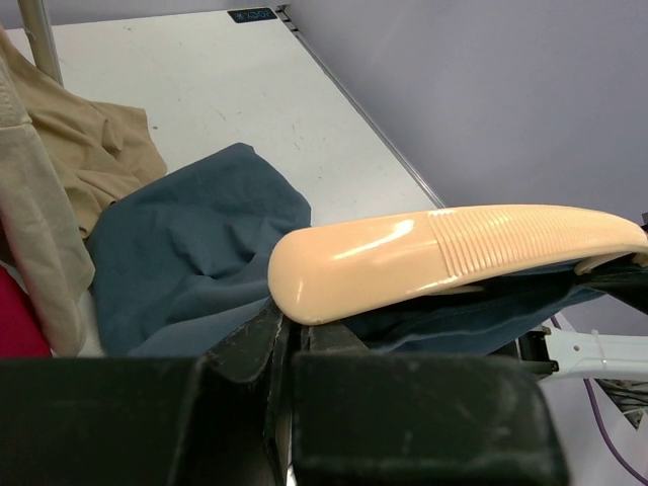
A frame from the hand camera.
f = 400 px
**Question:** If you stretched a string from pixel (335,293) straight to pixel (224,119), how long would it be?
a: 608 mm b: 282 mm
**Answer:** a

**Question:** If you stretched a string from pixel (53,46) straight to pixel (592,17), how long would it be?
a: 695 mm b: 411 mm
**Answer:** a

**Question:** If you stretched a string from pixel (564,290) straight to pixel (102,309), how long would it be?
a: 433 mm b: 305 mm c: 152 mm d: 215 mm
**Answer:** a

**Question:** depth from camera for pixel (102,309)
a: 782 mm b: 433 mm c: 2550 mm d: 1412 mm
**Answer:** b

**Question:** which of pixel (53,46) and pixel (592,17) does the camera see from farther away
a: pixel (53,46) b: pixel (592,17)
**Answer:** b

